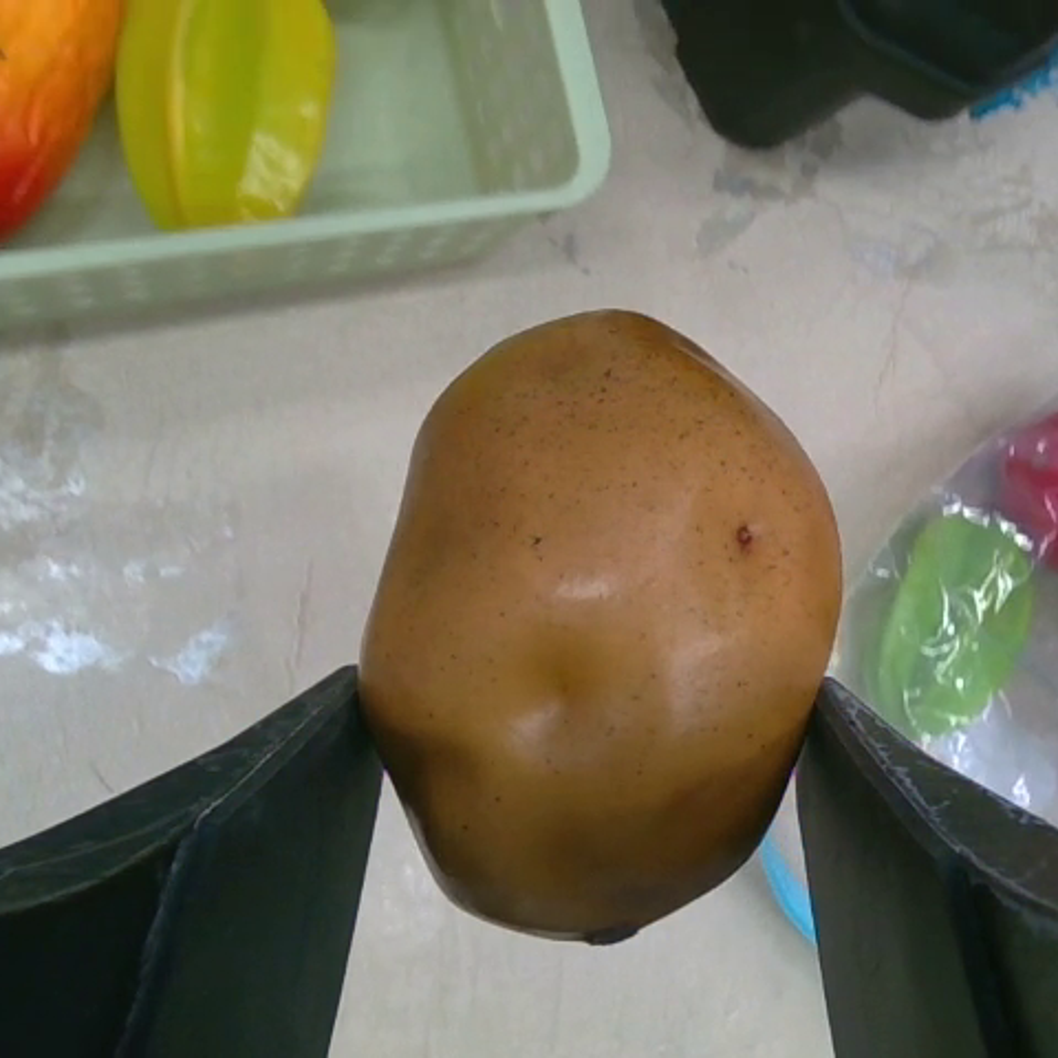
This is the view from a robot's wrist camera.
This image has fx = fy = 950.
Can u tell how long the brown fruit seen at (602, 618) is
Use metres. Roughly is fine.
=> around 0.09m
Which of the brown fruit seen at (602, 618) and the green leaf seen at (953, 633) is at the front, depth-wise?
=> the brown fruit
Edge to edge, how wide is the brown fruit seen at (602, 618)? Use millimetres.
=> around 60mm
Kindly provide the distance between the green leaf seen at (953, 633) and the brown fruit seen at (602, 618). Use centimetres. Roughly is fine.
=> around 28cm
